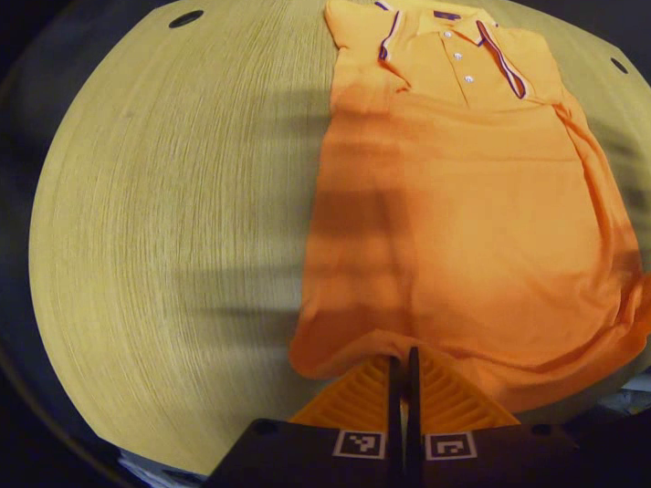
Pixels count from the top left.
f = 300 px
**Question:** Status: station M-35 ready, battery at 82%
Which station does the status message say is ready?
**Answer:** The message says station M-35 is ready.

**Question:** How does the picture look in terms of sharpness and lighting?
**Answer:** Slightly soft, with shadows and dark edges

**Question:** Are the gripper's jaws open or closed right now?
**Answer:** Closed, or very nearly so

**Question:** Checking: how far is the orange polo shirt @ (459, 218) from my camera right now?
**Answer:** 0.208 metres

**Question:** Report the point-to-point distance between the wooden table @ (167, 218) and pixel (341, 213).
**Answer:** 0.149 metres

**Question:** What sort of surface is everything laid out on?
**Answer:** It is a light, yellowish tabletop with a wood-grain pattern.

